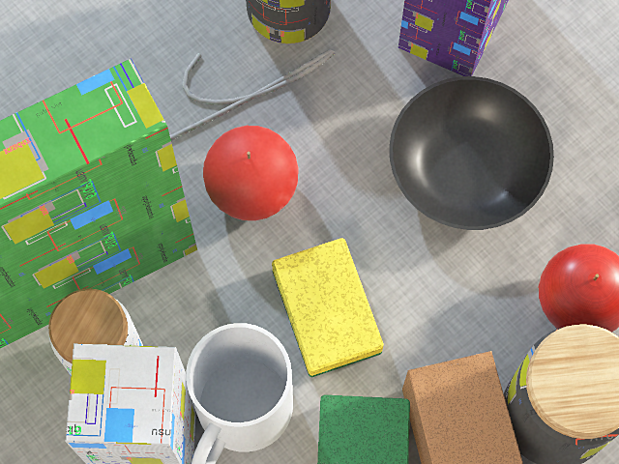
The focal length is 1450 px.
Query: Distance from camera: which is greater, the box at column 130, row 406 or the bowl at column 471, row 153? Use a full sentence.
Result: Ranking the box at column 130, row 406 and the bowl at column 471, row 153 by depth, the farther comes out as the bowl.
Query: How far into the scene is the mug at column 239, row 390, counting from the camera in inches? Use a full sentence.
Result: Looking through the camera, the mug at column 239, row 390 is about 45.9 in away.
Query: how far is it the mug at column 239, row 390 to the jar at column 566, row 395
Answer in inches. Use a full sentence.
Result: Measured point to point, the mug at column 239, row 390 and the jar at column 566, row 395 are 10.8 in apart.
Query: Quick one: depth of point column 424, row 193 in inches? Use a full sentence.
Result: From where the picture was taken, point column 424, row 193 is about 47.6 in away.
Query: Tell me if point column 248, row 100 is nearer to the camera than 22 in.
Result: nope
